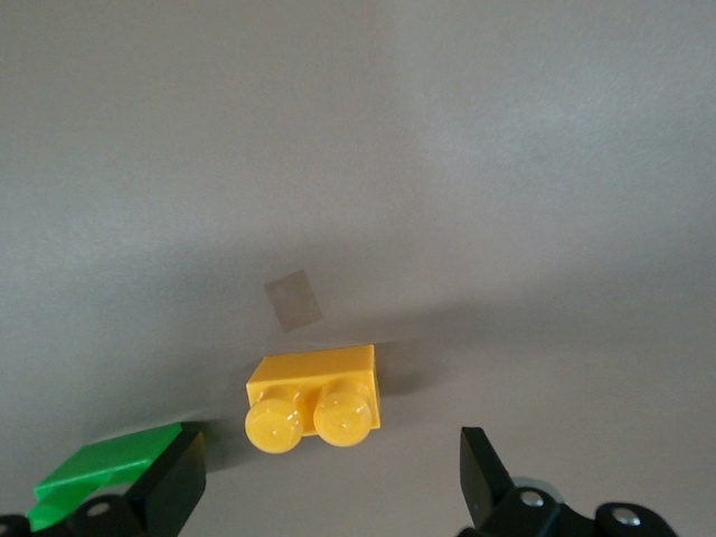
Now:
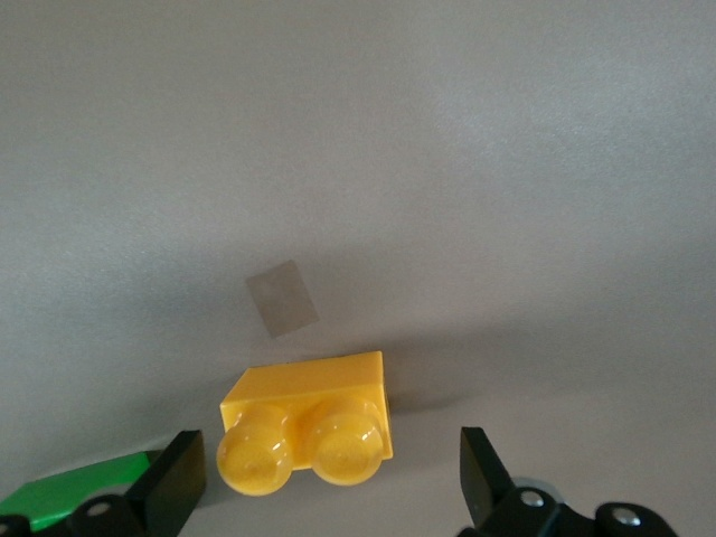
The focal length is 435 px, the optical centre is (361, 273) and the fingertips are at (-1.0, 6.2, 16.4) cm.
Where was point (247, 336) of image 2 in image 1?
[265, 330]
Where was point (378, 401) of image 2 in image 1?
[369, 384]
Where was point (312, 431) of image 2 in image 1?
[318, 405]
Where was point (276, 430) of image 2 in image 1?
[290, 404]
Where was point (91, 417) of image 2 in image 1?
[137, 394]
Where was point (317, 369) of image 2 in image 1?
[321, 358]
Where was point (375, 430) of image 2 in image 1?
[366, 405]
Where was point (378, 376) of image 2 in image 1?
[370, 364]
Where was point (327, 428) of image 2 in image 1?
[329, 403]
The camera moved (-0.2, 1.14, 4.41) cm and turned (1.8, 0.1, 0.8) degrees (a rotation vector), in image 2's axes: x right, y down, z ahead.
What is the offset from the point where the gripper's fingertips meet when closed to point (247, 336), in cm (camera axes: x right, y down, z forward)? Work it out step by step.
Match in image 1: (265, 330)
Lens distortion: small
Without the rotation = (265, 330) rotated by (-1.8, -0.1, -0.8) degrees = (265, 345)
Shift in x = 265 − 247 = 18 px
Pixels from centre = 265 − 361 = -96 px
Depth = (focal length × move right − pixels from centre × move ahead) / shift = (435 × (-0.2) − (-96) × 4.41) / 18 = (-87 − (-423.36)) / 18 = 336.36 / 18 = 18.7 cm
Right of the camera = (x − centre x) × depth / focal length = (247 − 361) × 18.7 / 435 = -4.9 cm
Down from the camera = (y − centre y) × depth / focal length = (336 − 273) × 18.7 / 435 = 2.7 cm
From the fingertips = (right, down, depth) − fingertips = (-4.9, 2.7, 18.7) − (-1.0, 6.2, 16.4) = (-3.9, -3.5, 2.3) cm
Between the fingers? no
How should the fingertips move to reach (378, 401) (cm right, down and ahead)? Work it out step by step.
Match in image 1: (369, 384)
Lens distortion: small
Without the rotation = (369, 384) rotated by (-1.8, -0.1, -0.8) degrees = (370, 399)
Shift in x = 370 − 378 = -8 px, too small to triangulate
Depth by eye ≈ 16.2 cm
Right of the camera = (x − centre x) × depth / focal length = (378 − 361) × 16.2 / 435 = 0.6 cm
Down from the camera = (y − centre y) × depth / focal length = (401 − 273) × 16.2 / 435 = 4.8 cm
From the fingertips = (right, down, depth) − fingertips = (0.6, 4.8, 16.2) − (-1.0, 6.2, 16.4) = (1.6, -1.4, -0.2) cm
Between the fingers? maybe
